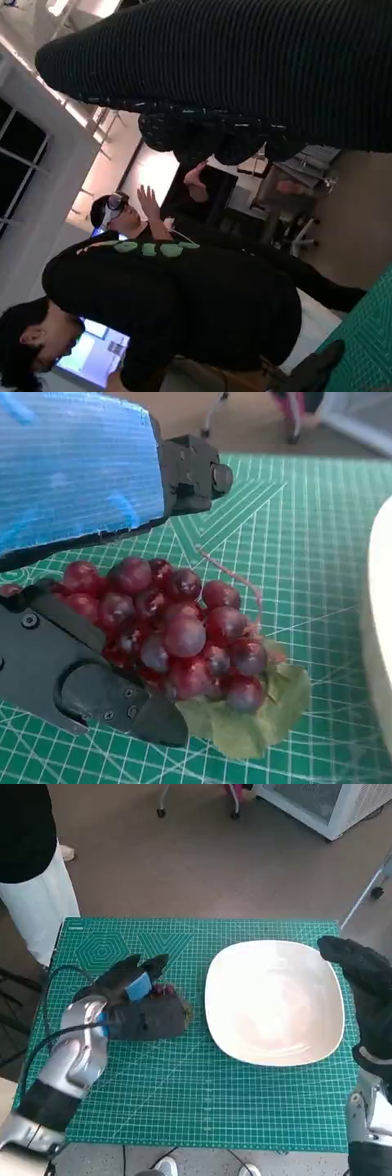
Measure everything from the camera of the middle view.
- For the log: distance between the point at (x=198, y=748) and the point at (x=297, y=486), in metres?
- 0.232 metres
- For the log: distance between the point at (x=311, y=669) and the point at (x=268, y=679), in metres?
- 0.037 metres
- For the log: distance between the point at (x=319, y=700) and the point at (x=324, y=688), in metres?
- 0.008 metres
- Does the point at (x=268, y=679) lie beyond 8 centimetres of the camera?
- yep
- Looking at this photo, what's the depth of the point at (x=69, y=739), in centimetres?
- 16.3 centimetres
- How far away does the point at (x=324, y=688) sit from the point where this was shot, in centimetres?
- 17.5 centimetres
